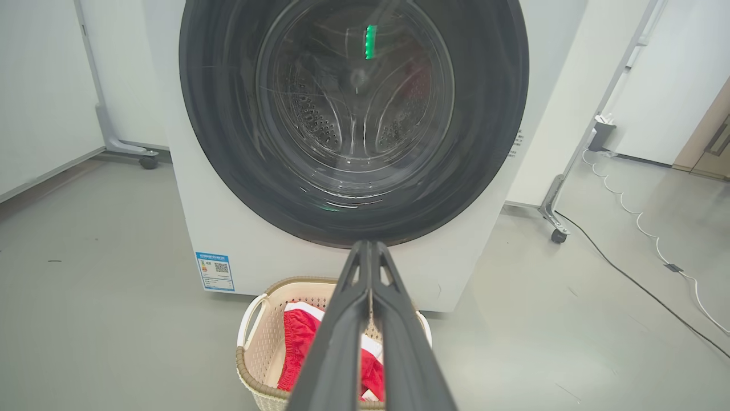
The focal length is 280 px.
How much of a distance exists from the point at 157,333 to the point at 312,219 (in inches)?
14.13

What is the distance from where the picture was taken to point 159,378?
1.399 feet

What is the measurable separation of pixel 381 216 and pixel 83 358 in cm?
53.2

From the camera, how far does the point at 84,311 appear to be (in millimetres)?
483

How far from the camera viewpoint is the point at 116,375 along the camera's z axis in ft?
1.353

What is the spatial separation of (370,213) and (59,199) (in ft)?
2.795

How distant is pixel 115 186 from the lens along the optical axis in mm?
790

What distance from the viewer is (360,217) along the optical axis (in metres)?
0.449

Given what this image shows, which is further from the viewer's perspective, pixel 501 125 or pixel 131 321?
pixel 131 321

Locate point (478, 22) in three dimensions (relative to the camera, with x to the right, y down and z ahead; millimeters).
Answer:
(135, -207, 324)

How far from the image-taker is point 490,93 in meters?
0.345

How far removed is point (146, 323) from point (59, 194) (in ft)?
1.727

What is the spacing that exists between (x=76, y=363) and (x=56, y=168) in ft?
2.271

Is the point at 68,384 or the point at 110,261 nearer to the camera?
the point at 68,384

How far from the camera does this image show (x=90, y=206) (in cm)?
70.2

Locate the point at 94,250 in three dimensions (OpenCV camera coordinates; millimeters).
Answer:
(-602, 118, 596)

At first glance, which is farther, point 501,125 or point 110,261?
point 110,261

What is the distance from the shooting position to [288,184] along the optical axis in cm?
42.7

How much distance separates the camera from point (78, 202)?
70.0 centimetres

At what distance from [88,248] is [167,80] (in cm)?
50.8

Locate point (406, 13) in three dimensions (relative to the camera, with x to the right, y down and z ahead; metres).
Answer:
(0.054, -0.237, 0.355)
